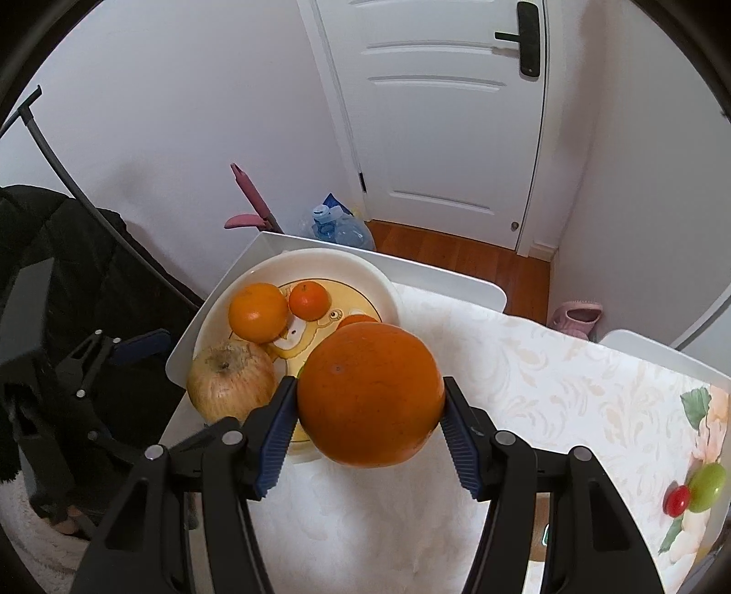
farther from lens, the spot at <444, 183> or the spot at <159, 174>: The spot at <444, 183>.
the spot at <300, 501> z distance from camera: 0.178 m.
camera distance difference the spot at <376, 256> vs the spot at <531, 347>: 0.041 m.
